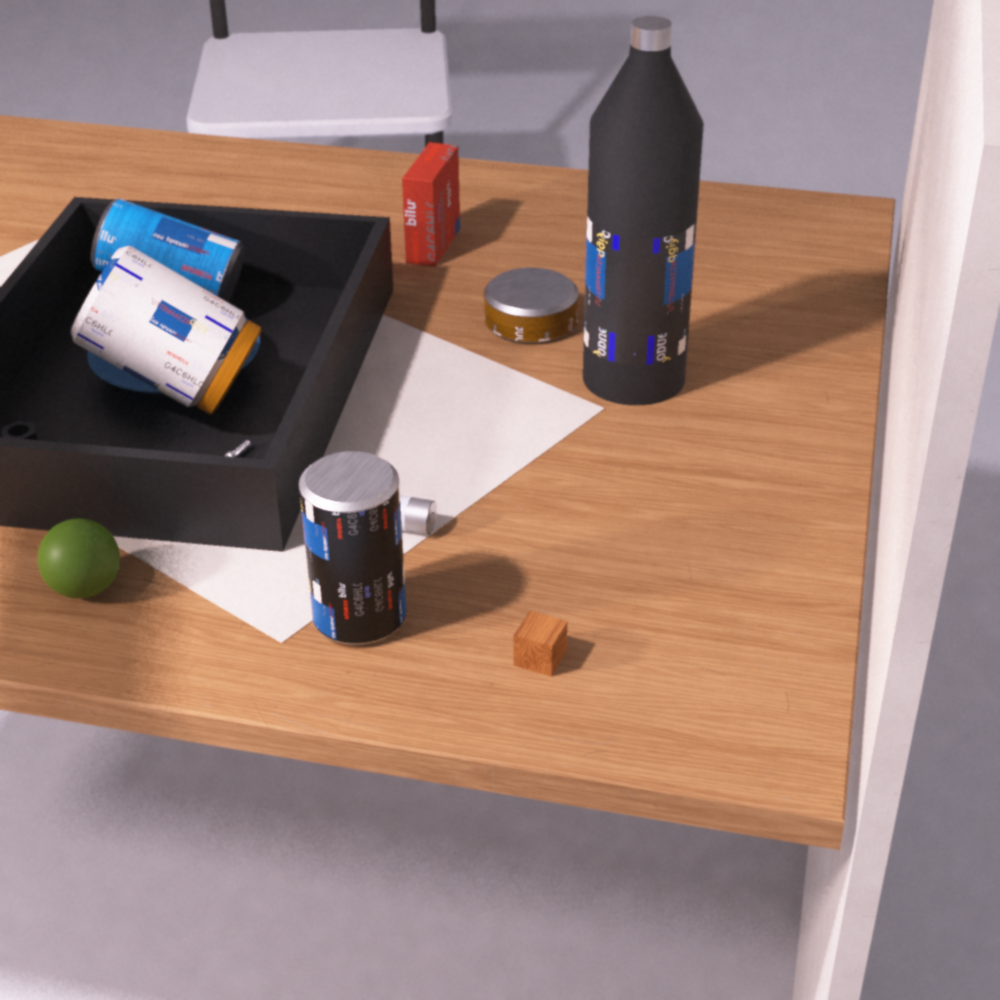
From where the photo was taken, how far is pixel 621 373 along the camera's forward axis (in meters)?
1.343

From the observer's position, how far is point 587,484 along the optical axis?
126.9 centimetres

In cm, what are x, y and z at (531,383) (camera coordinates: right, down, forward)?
(2.7, -9.9, 138.6)

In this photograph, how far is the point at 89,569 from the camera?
1128 mm

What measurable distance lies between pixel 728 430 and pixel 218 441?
415 mm

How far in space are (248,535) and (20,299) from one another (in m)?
0.357

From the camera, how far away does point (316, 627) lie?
1124 millimetres

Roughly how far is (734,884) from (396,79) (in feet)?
5.023

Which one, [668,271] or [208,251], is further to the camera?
[208,251]

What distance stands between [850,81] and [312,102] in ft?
5.732

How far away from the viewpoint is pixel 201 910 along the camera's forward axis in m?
1.935

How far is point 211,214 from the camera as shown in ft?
4.885

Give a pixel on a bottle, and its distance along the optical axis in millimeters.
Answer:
(641, 225), 1260 millimeters

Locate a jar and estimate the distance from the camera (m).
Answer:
[165,330], 1.250 m

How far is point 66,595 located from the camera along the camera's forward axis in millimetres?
1142

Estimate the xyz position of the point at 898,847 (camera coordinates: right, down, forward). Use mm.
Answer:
(493, 429, 2008)

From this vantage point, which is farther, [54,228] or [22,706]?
[54,228]

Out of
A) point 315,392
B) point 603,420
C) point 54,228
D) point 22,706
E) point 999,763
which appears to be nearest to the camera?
point 22,706

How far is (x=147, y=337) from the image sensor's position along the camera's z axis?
1250 millimetres
